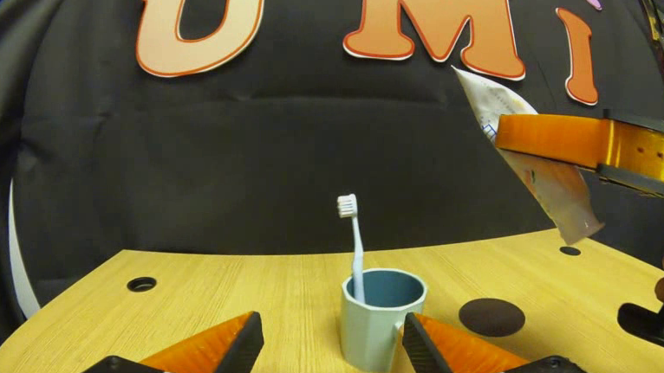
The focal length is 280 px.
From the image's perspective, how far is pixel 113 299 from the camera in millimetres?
318

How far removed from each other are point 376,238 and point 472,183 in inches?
9.58

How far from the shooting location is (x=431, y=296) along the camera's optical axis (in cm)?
37.2

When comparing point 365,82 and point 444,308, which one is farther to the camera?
point 365,82

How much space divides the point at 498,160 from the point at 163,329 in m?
0.706

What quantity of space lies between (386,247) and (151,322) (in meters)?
0.462

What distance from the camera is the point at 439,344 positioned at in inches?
3.96

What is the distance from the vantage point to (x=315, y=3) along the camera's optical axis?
39.3 centimetres

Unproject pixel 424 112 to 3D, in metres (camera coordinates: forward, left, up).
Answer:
(0.473, -0.169, 0.154)

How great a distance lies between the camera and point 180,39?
1.306 ft

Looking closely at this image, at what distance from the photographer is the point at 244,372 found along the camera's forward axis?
9.8 centimetres

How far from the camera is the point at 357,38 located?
16.36 inches

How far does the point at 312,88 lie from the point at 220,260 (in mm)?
405

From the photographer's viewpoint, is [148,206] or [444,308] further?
[148,206]

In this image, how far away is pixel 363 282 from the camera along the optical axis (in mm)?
278

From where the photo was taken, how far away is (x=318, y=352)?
0.870 feet

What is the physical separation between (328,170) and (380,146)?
0.106 metres

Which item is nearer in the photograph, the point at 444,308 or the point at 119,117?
the point at 444,308

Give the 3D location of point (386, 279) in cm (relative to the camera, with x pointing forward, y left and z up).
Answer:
(27.6, -5.8, -11.3)

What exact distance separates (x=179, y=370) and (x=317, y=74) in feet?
1.549

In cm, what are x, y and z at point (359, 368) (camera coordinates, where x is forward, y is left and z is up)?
(23.5, -3.0, -22.0)
